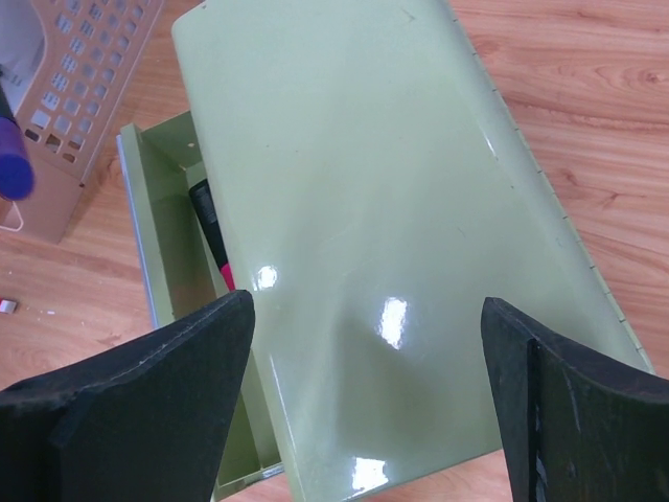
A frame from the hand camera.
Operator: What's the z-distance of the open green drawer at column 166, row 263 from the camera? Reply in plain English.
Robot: The distance from the camera to the open green drawer at column 166, row 263 comes out to 11 in.
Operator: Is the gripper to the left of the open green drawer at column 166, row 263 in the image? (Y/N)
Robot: N
